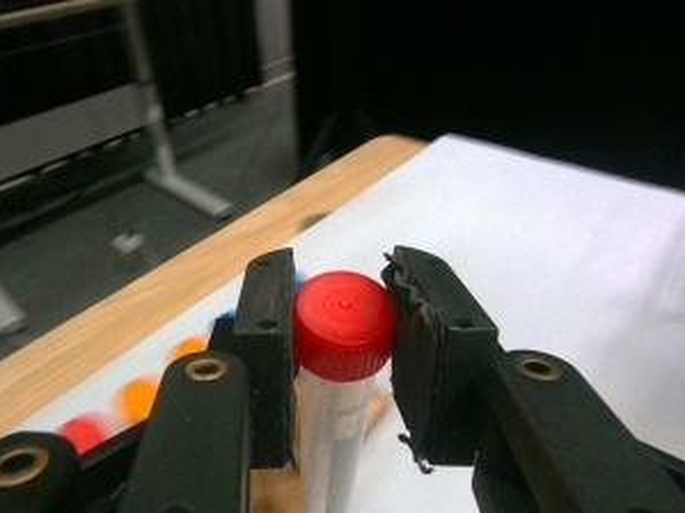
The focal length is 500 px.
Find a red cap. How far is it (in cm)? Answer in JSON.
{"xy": [344, 305], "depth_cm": 9.2}
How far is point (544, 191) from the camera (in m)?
0.548
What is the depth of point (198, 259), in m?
0.522
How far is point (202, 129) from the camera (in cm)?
235.1
